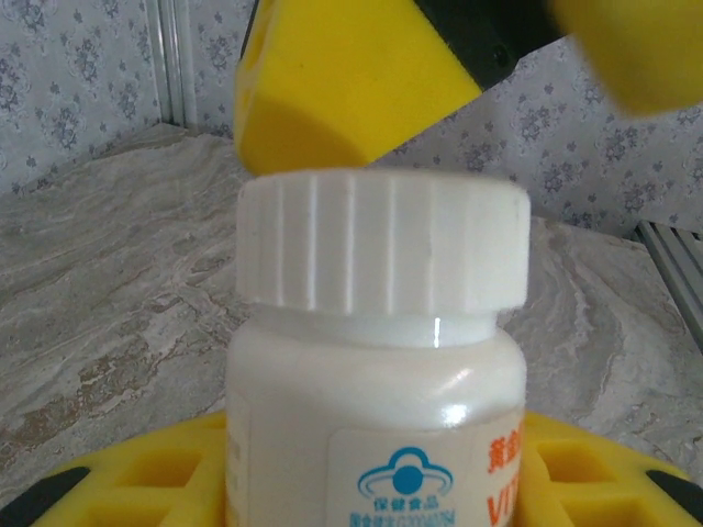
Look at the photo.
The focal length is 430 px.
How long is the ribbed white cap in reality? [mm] 37 millimetres
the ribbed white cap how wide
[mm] 15 millimetres
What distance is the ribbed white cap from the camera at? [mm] 45 millimetres
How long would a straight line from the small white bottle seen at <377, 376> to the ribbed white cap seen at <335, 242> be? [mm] 15 millimetres
